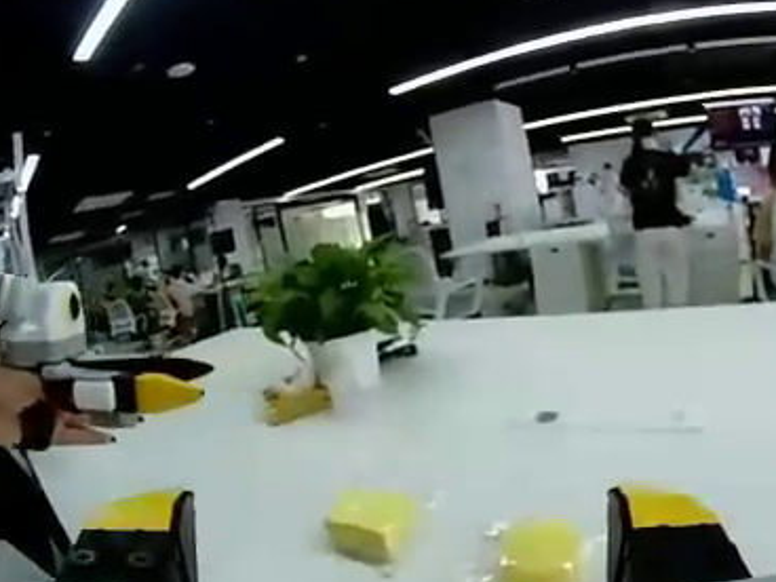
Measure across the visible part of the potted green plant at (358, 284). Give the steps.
Physical span ≈ 28.1 cm
Endpoints: (306, 346), (393, 245)
Span in the image = √((393 − 306)² + (346 − 245)²) = 133 px
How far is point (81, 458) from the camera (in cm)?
75.3
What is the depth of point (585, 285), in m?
3.155
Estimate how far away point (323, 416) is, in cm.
84.2
